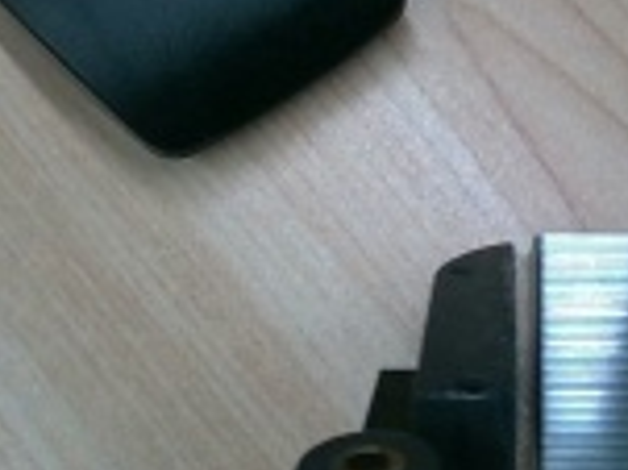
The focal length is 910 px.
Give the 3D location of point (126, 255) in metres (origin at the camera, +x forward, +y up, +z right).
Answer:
(0.122, -0.003, -0.023)

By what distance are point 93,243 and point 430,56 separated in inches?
1.97

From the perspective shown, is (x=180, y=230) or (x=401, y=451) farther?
(x=180, y=230)

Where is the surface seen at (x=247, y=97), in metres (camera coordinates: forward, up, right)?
(0.118, 0.017, -0.008)

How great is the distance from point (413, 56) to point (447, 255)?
0.028 metres

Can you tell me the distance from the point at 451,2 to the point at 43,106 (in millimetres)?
56

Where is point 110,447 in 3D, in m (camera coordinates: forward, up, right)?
(0.116, -0.026, -0.024)

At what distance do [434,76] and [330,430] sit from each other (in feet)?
0.159

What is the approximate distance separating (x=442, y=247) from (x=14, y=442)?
0.057 meters

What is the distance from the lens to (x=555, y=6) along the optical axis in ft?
0.401

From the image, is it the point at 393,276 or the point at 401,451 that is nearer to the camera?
the point at 401,451

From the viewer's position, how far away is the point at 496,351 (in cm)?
7.6

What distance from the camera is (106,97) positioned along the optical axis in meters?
0.115

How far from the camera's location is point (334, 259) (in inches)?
4.63

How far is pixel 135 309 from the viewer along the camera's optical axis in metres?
0.120

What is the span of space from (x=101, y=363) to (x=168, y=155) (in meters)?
0.027

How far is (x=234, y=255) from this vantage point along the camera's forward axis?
0.120 m

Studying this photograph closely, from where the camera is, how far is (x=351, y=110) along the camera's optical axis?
12.3 cm

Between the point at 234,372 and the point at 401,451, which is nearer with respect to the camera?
the point at 401,451

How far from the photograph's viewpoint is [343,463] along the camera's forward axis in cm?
7.0

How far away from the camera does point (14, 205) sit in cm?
12.6
